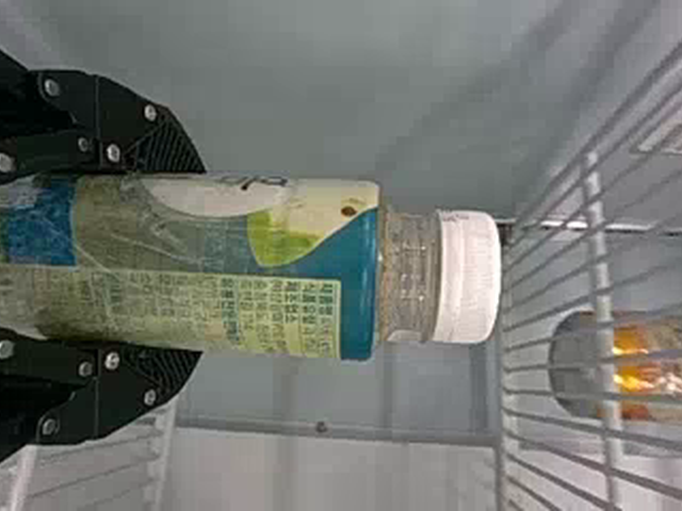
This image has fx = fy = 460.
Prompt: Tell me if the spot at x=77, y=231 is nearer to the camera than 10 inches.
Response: Yes.

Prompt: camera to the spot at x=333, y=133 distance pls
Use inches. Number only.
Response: 11.3

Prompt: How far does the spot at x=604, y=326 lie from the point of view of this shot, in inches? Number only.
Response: 8.9

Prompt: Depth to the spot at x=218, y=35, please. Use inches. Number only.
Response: 8.4

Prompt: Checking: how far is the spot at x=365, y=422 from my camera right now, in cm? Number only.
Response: 40.7

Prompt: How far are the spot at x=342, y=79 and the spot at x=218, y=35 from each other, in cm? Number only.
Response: 6.3

